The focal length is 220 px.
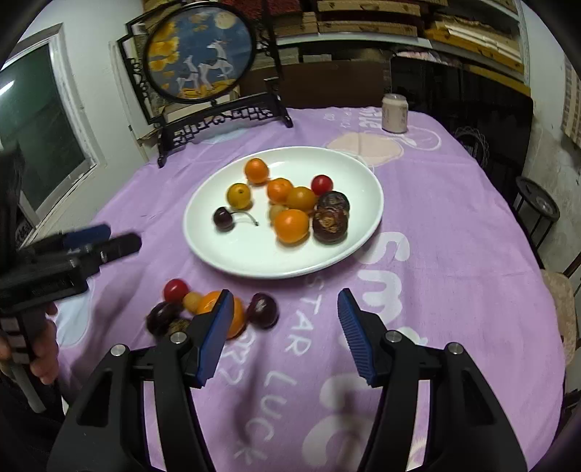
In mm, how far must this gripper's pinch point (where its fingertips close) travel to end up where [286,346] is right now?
76

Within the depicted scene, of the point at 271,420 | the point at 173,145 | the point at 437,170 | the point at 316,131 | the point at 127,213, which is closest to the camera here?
the point at 271,420

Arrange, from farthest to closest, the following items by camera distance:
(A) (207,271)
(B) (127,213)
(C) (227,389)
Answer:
(B) (127,213)
(A) (207,271)
(C) (227,389)

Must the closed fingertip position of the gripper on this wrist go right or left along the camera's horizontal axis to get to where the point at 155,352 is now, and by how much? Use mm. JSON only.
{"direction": "left", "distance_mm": 49}

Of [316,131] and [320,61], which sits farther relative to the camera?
[320,61]

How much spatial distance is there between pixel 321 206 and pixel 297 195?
3.3 centimetres

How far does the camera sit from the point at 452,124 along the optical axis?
5.426 feet

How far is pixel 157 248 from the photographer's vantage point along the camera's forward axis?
0.942ft

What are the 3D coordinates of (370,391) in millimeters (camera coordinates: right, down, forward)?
(65, 121, 135)

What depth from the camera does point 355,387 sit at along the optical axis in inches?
5.54

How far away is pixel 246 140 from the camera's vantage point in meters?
0.522

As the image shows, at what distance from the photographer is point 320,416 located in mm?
129

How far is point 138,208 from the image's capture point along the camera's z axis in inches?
15.10

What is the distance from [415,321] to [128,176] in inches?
64.08

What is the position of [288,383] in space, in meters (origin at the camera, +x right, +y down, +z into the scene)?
(0.001, 0.119, 0.154)

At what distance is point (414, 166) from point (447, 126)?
7.675 feet

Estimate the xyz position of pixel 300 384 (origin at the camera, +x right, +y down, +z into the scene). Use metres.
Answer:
(0.011, 0.119, 0.152)

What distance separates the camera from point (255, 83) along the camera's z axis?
1.056 meters

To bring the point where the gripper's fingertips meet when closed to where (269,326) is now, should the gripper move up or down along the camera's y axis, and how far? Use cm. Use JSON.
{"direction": "down", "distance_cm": 4.6}

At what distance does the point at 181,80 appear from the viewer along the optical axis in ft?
1.423

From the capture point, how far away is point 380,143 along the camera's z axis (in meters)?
0.401

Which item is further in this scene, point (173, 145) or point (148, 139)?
point (148, 139)

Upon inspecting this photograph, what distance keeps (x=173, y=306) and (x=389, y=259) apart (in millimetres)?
226

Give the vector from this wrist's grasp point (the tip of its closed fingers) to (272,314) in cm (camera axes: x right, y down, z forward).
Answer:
(-1.5, 3.0, 5.6)

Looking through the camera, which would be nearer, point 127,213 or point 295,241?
point 295,241

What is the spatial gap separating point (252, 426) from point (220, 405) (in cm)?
3.3

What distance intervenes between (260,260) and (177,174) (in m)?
0.335
